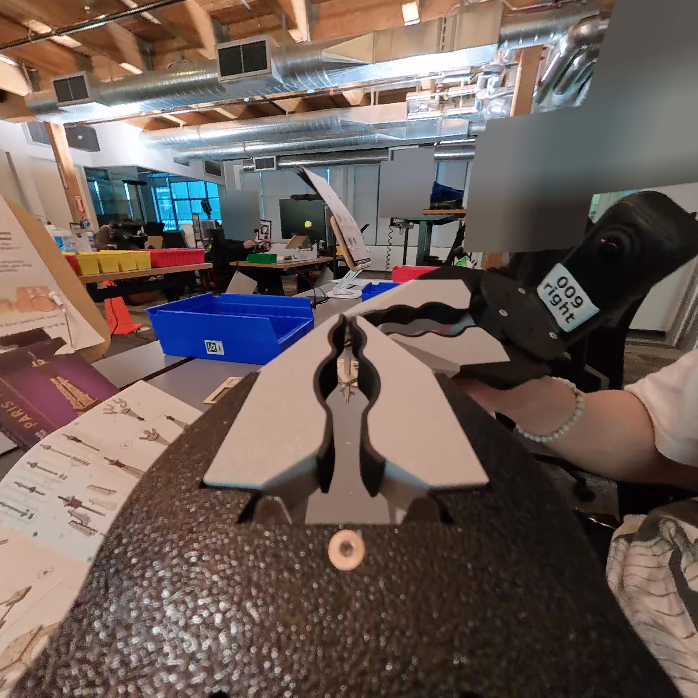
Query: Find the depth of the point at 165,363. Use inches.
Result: 23.5
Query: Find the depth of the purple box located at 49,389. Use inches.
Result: 12.1
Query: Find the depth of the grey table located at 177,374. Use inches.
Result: 21.6
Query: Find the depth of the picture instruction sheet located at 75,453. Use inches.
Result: 10.8
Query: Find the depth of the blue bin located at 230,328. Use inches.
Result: 22.3
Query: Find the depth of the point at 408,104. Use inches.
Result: 183.1
